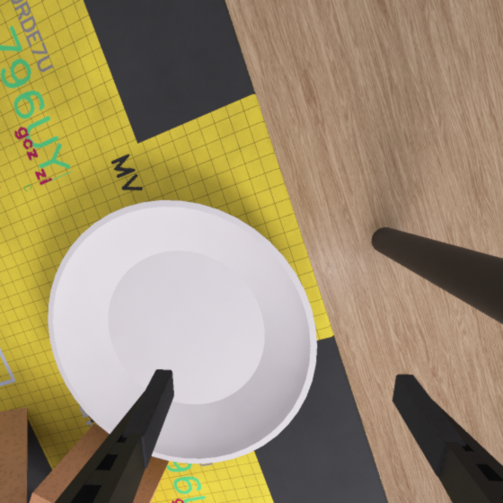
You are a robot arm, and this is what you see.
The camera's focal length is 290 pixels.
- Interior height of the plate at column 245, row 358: 17 mm
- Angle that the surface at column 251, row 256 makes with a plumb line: 62°
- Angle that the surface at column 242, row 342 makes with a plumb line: 90°
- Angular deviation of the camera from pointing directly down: 13°
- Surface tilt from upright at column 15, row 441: 0°
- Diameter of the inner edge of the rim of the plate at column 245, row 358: 178 mm
